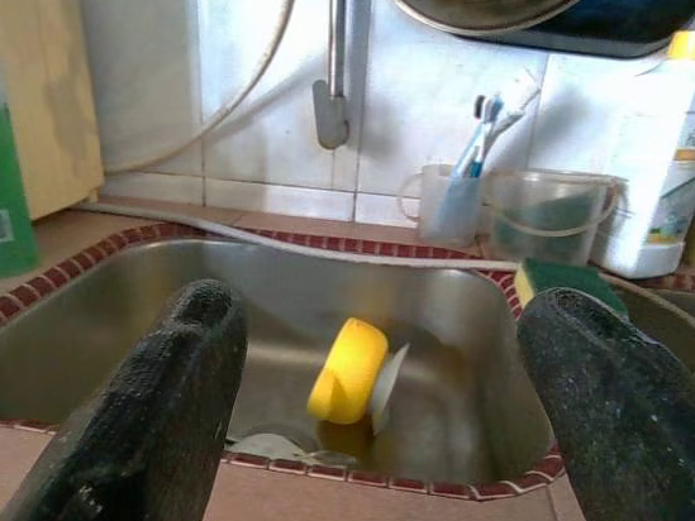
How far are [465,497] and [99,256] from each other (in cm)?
40.2

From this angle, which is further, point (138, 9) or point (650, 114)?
point (138, 9)

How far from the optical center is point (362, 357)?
1.548ft

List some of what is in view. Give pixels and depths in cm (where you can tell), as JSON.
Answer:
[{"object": "toothbrush cup", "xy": [452, 205], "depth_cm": 53.4}, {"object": "yellow cup", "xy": [351, 372], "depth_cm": 46.4}, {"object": "sponge", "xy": [566, 282]}]

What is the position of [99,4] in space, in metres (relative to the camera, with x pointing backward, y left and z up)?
(-0.569, 0.273, 0.282)

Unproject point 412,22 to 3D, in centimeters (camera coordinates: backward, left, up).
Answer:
(-53.7, -6.7, 24.7)

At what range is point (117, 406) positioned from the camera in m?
0.063

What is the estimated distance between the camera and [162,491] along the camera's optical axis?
0.204 feet

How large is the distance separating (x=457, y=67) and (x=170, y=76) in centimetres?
32.1

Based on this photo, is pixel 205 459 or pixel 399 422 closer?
pixel 205 459

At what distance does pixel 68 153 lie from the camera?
529 mm

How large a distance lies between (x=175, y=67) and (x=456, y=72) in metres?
0.312

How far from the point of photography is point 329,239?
0.560 meters

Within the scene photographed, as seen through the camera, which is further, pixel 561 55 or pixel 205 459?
pixel 561 55

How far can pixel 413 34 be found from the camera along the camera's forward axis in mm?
540

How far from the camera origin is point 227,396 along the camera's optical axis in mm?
91

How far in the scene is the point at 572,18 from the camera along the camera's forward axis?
482 millimetres

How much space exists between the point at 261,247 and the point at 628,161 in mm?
374
